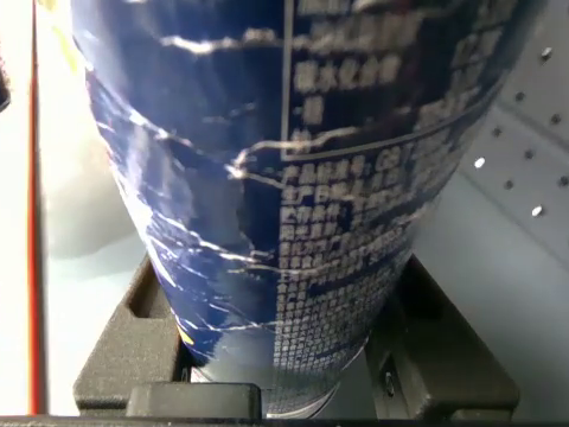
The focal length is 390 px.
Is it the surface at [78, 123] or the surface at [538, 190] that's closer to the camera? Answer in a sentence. The nearer one is the surface at [538, 190].
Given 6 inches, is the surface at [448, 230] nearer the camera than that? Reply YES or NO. NO
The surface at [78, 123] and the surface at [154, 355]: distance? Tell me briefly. Looks like 13 inches.
